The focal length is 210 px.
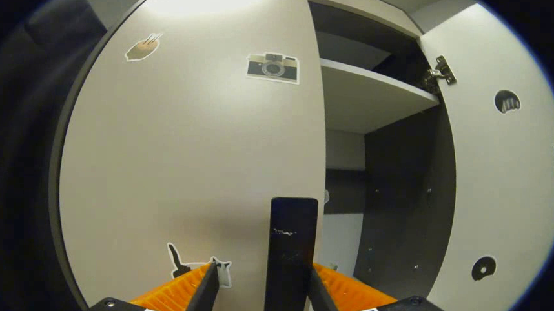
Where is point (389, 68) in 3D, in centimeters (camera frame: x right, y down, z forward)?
(25.7, -23.1, 38.4)

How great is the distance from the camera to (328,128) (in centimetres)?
50.6

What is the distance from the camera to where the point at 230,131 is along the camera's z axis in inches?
6.47

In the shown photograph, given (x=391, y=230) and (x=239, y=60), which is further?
(x=391, y=230)

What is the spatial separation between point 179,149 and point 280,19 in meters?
0.214

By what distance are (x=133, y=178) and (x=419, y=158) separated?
426 mm

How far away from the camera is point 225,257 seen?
0.472ft

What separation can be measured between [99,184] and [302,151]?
185 millimetres

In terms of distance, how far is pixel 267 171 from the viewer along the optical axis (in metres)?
0.164

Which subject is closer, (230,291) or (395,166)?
(230,291)

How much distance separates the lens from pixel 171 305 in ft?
0.224

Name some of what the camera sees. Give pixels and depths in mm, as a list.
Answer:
- shelves [370,99]: 317 mm
- black vertical handle [290,266]: 126 mm

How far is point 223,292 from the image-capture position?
0.449ft

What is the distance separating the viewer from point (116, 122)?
0.476 ft

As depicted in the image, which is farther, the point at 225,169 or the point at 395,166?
the point at 395,166

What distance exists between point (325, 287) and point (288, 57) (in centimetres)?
22.4

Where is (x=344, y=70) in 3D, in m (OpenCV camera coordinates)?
(0.091, -0.131, 0.244)

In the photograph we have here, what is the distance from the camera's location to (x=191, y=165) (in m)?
0.153
